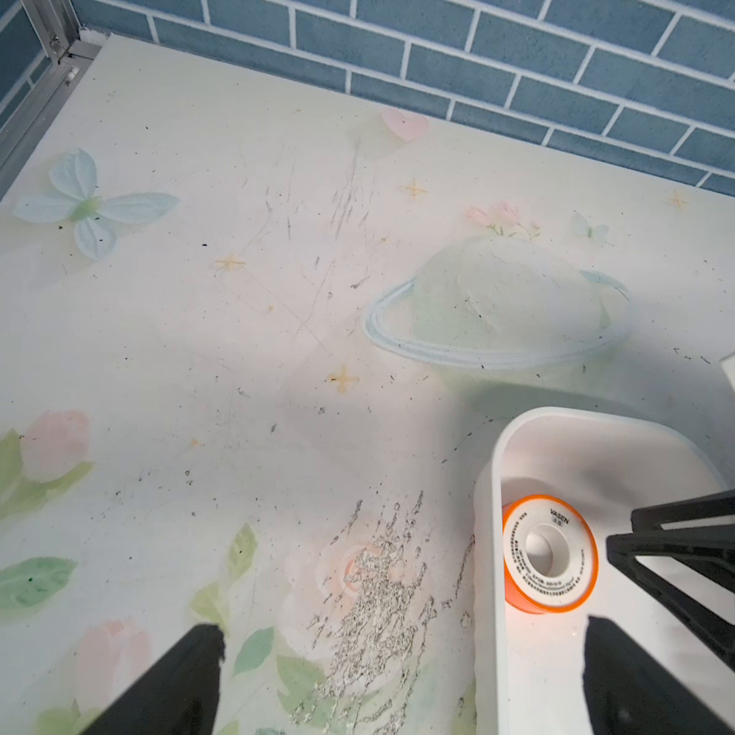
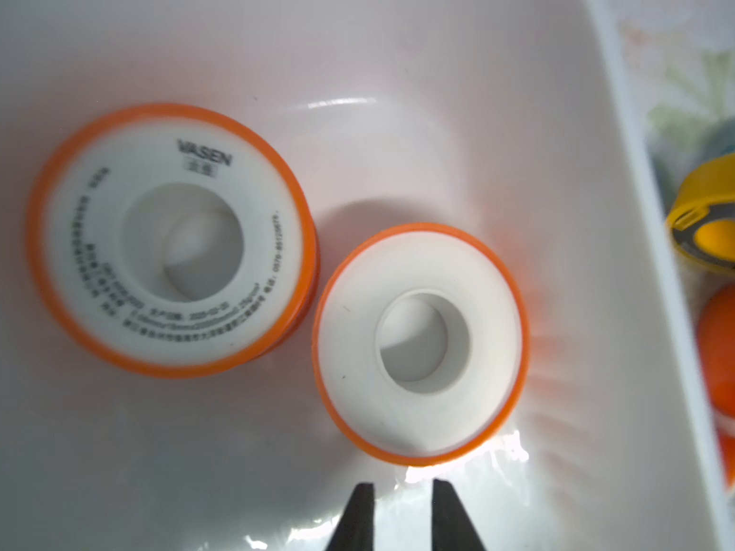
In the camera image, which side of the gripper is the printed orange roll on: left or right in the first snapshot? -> right
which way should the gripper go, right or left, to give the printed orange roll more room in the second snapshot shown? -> right
